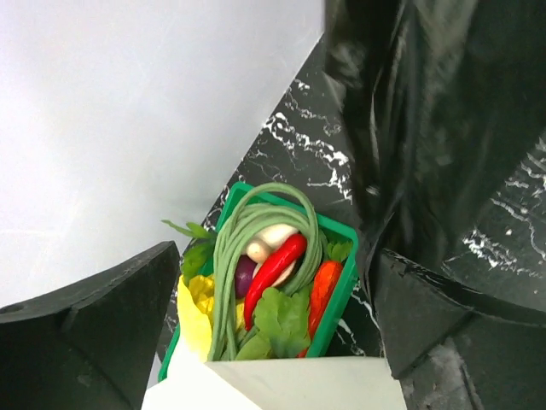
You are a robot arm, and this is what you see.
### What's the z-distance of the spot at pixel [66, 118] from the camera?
0.421 m

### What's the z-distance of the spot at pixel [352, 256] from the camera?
0.391 m

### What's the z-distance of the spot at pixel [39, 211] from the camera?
0.467 m

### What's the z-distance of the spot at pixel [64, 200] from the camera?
0.479 m

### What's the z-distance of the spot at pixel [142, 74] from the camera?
0.446 m

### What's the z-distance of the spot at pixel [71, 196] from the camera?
0.482 m

